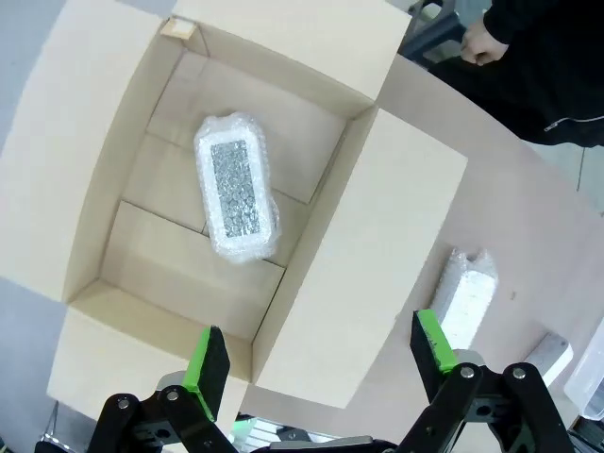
At what distance from the camera does the cardboard box at pixel column 321, row 284 appear?
14.2 inches
Determine whether pixel column 529, row 158 is located at a distance greater than 8 inches from the camera. Yes or no?
Yes
From pixel column 587, row 143, how far is the cardboard box at pixel column 321, row 284?
23.8 inches
What's the camera's distance to pixel column 96, row 392?
13.3 inches
